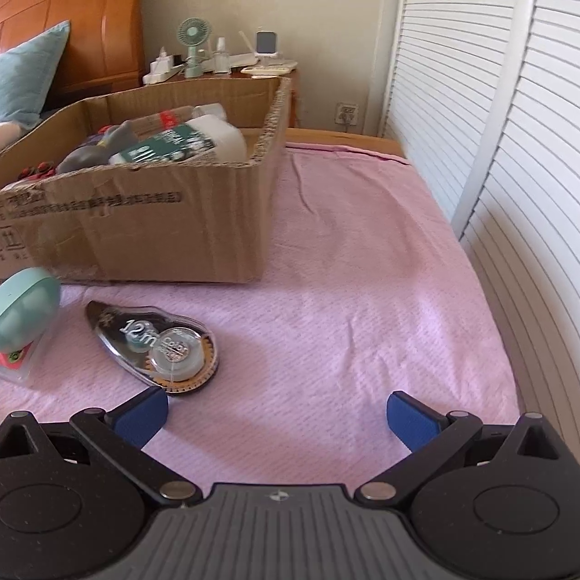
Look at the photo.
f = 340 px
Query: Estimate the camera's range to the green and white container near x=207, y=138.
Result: Approximately 19.6 cm.
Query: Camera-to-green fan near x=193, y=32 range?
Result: Approximately 73.7 cm.
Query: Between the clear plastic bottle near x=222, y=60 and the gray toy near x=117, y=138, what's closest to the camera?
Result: The gray toy.
